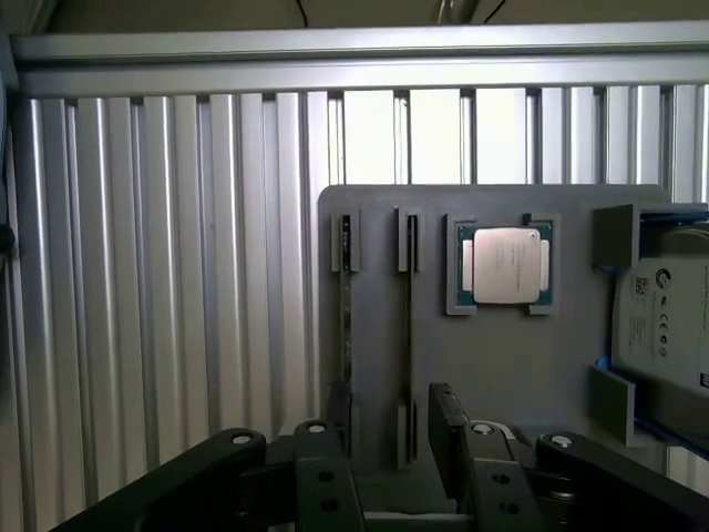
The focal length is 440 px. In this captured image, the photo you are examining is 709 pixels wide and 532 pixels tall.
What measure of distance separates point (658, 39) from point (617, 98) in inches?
1.58

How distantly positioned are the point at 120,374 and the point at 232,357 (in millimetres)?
71

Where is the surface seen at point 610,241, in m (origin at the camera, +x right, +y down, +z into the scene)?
(0.141, -0.016, 0.236)

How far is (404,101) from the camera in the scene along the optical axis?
0.26 meters

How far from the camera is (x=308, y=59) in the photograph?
0.27 meters

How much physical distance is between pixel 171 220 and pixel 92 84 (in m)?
0.10

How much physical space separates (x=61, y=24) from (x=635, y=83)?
136.3cm

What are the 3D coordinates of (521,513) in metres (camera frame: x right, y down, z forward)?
(0.028, 0.040, 0.072)

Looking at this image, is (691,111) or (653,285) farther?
(691,111)

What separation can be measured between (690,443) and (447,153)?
0.623 feet

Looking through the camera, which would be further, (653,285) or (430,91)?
(430,91)

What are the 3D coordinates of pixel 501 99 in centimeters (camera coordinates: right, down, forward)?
(8.9, -10.3, 26.0)

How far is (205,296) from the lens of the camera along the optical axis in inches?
10.57

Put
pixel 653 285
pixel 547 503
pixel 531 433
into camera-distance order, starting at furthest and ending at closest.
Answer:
pixel 531 433 > pixel 653 285 > pixel 547 503

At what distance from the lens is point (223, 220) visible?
266 millimetres

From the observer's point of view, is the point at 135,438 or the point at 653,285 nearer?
the point at 653,285

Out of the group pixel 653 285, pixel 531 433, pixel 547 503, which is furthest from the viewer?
pixel 531 433

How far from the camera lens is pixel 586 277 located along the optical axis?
0.26 m

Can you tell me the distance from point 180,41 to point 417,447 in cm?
27.5

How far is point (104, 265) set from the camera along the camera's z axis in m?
0.27

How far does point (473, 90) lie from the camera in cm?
26.2

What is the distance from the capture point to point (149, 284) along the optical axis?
0.882 feet

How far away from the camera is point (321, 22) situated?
42.66 inches
